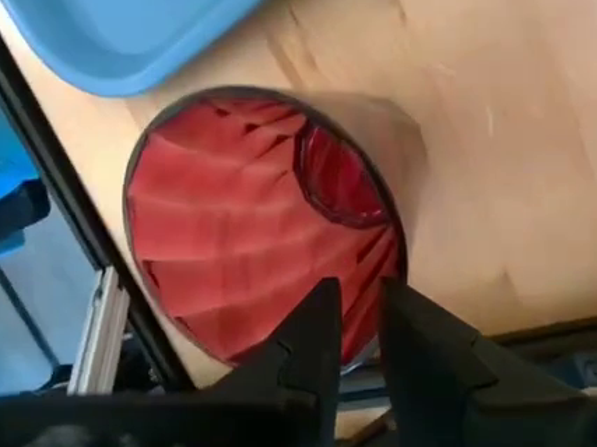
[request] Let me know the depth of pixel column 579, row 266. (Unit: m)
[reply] 0.188 meters.
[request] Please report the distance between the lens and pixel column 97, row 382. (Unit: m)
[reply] 0.287 meters.
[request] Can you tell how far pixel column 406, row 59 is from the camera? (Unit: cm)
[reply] 19.1 centimeters.
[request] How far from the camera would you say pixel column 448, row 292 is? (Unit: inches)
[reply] 8.3 inches.
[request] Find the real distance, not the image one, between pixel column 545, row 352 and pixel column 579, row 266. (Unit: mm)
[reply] 42 millimeters.
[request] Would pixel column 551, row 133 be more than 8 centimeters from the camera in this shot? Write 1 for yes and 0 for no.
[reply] 1
